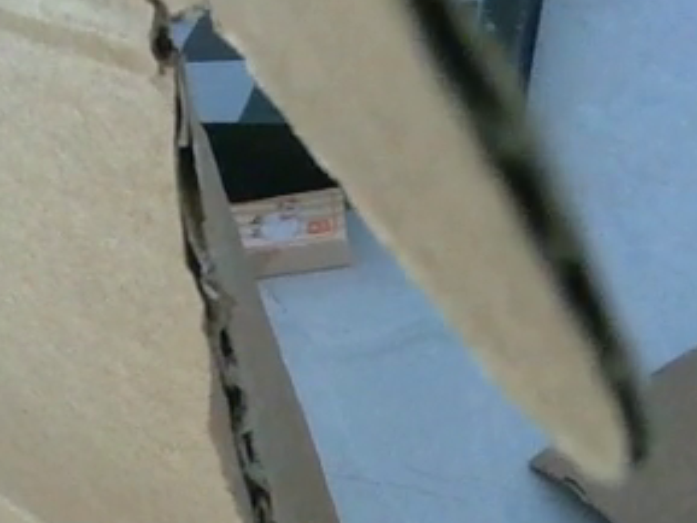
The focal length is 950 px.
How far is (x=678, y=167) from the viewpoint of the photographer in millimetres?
366

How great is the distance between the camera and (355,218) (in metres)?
0.37

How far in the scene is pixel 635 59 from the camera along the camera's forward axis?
42.1cm

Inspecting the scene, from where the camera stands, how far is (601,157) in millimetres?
377

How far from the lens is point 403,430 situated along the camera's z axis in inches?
11.61

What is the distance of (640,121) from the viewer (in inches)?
15.34

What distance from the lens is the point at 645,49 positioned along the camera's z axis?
42.6cm

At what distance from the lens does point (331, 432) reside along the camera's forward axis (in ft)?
0.98

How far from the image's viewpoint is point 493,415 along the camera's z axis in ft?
0.96
